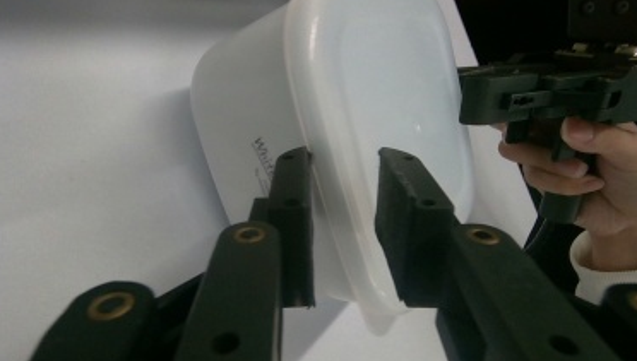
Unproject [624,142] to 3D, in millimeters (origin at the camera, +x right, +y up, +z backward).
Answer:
(159, 20, -192)

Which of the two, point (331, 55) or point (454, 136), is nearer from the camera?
point (331, 55)

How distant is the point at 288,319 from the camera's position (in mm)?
162

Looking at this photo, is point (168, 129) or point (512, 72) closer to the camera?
point (168, 129)

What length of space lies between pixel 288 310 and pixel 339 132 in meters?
0.091

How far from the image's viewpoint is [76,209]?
115mm

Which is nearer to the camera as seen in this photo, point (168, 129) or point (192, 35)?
point (168, 129)

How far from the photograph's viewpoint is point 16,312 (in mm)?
98

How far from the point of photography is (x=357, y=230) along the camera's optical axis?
11.2 cm

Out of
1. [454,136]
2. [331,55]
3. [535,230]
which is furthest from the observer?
[535,230]

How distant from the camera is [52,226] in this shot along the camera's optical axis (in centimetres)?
10.9

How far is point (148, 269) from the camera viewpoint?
12.6cm

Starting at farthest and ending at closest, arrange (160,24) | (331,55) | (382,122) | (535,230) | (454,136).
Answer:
(535,230), (454,136), (160,24), (382,122), (331,55)

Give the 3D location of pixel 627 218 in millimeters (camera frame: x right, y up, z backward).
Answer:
(199, -24, -236)

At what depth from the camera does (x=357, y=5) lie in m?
0.123

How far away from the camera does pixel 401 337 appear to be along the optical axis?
0.719 ft

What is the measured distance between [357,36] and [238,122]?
5.0 centimetres

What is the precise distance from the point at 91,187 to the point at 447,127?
15.3 cm

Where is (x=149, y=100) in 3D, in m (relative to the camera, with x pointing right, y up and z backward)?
(-0.065, 0.031, -0.143)

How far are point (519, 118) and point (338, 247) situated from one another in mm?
136

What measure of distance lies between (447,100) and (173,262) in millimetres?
143

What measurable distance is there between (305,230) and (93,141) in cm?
8.8

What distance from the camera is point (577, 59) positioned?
0.219 metres
